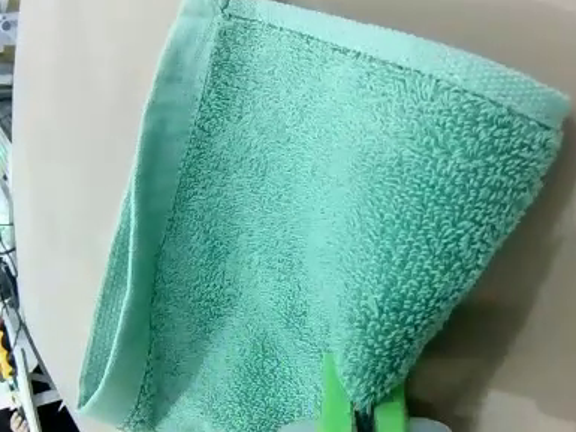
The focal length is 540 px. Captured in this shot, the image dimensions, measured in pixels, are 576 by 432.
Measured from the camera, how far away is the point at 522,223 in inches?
5.26

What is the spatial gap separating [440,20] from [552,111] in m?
0.05

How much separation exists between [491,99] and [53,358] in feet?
2.06

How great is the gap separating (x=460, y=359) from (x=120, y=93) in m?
0.27

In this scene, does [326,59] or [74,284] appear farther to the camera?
[74,284]

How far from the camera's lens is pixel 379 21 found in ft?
0.54

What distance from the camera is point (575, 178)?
0.398 ft

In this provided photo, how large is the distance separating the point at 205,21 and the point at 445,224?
124 millimetres

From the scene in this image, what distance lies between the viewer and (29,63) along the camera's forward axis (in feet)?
1.83

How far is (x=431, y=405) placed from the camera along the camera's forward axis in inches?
6.48

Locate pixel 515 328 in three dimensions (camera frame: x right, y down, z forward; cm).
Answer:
(6.3, 3.1, 13.9)

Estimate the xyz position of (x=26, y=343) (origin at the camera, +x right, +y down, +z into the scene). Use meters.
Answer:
(-0.940, 0.434, 1.745)

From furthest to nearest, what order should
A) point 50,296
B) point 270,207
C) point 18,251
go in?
point 18,251 → point 50,296 → point 270,207

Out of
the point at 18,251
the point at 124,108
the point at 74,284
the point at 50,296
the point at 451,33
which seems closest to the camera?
the point at 451,33

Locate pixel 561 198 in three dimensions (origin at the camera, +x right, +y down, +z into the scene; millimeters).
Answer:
(69, -5, 125)

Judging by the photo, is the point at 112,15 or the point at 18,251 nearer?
the point at 112,15

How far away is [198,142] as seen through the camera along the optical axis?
0.21m

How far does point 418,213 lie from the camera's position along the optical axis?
130 millimetres

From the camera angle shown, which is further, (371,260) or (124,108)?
(124,108)

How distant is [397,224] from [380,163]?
1.7cm

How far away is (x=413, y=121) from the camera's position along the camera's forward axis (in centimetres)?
13.0

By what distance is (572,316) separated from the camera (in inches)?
4.92
